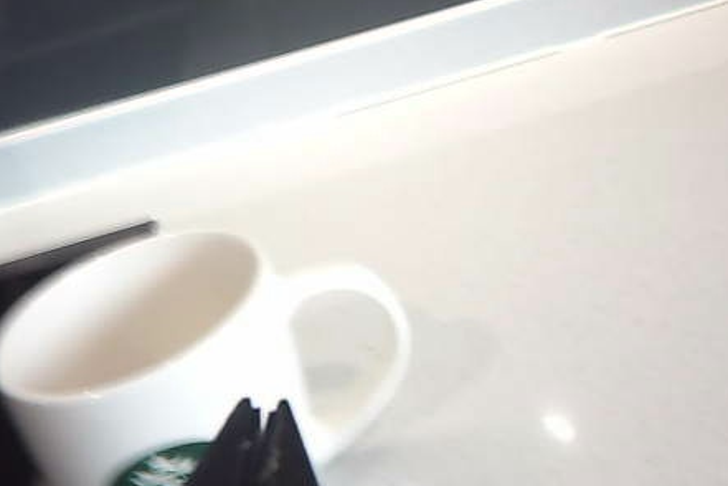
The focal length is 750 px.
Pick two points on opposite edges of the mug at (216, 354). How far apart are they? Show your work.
Physical size: about 12.0 cm
Opposite edges: (23, 435), (386, 284)
Size in pixels = sqrt((386 - 23)^2 + (435 - 284)^2) = 393 px
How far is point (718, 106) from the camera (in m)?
0.449
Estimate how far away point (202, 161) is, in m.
0.575
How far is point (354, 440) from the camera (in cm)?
28.1
